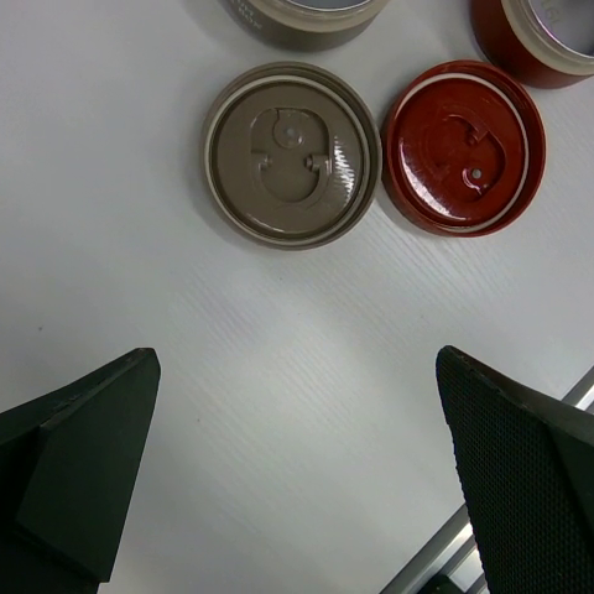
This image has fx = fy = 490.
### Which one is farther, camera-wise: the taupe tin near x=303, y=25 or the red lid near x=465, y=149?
red lid

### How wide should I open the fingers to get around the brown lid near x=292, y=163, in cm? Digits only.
11.2

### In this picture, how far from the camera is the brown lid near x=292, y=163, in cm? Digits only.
31.3

